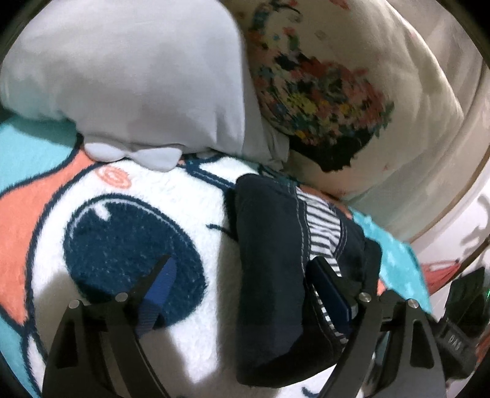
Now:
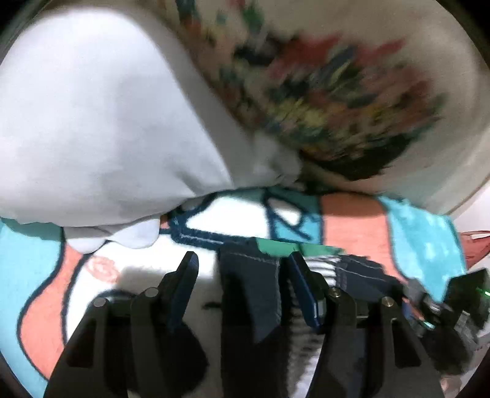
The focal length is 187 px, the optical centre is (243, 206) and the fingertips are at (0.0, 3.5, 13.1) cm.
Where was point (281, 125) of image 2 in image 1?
[288, 109]
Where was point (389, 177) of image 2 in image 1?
[356, 173]
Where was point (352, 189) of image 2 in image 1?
[325, 187]
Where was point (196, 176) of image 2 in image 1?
[225, 125]
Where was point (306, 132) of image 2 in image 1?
[303, 117]
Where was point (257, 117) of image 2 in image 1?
[273, 101]
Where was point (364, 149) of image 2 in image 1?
[339, 137]
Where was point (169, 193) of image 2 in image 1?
[202, 126]
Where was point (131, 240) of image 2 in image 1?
[152, 159]
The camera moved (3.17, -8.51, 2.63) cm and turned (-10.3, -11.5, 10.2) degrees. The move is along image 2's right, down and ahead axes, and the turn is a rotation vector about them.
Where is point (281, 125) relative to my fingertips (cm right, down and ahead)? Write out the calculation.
In image 1: (288, 109)
Lens distortion: too large to triangulate
Depth ≈ 11.7 cm
Right of the camera ≈ 2.6 cm
Down from the camera ≈ -5.5 cm
From the fingertips = (right, down, depth) - fingertips = (2.6, -5.5, 11.7) - (0.0, 3.5, 13.1) = (2.6, -9.0, -1.4) cm
Between the fingers? no
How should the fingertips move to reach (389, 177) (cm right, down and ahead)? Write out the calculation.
In image 1: (356, 173)
Lens distortion: too large to triangulate
Depth ≈ 14.9 cm
Right of the camera ≈ 15.0 cm
Down from the camera ≈ -3.1 cm
From the fingertips = (right, down, depth) - fingertips = (15.0, -3.1, 14.9) - (0.0, 3.5, 13.1) = (15.0, -6.6, 1.8) cm
Between the fingers? no
